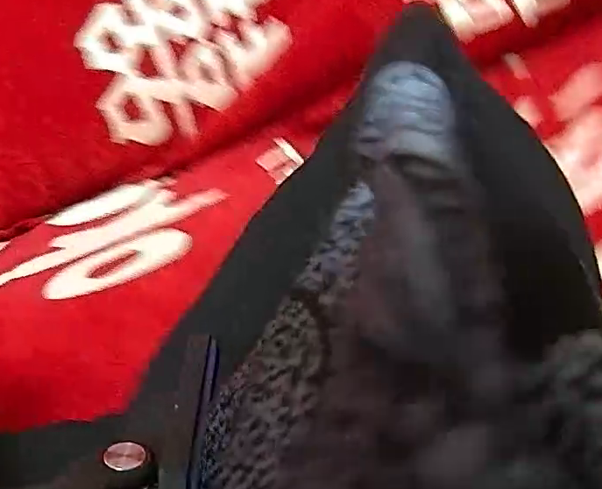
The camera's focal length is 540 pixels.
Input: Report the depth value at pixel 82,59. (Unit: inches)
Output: Around 16.7 in.
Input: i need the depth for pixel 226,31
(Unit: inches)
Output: About 17.5 in.
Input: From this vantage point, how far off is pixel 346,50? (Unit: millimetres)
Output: I'd estimate 450 mm.
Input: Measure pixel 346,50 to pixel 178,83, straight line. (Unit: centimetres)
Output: I get 15.1 cm.
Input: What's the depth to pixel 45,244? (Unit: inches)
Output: Its depth is about 18.2 in.
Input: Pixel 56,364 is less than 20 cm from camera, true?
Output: No
